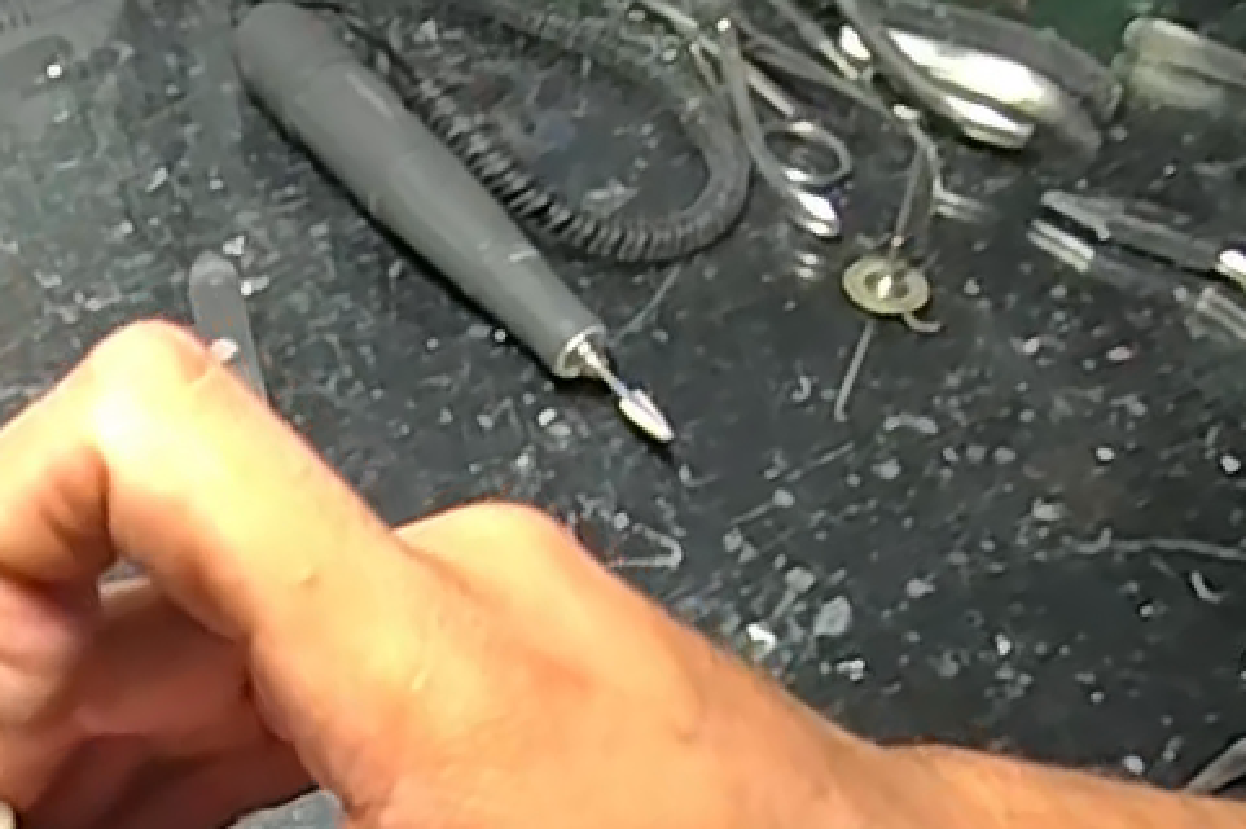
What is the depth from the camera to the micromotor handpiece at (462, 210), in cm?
38.3
